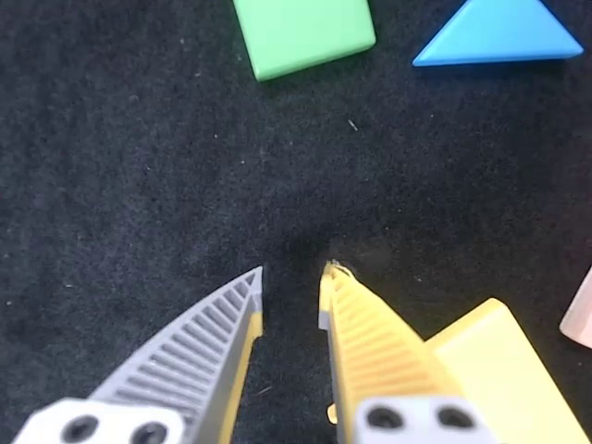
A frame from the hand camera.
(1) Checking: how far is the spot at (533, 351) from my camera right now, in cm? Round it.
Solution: 14 cm
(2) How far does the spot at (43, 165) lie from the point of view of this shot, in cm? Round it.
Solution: 15 cm
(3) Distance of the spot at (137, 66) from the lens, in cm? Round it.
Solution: 14 cm
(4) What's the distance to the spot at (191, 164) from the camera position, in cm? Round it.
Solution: 14 cm
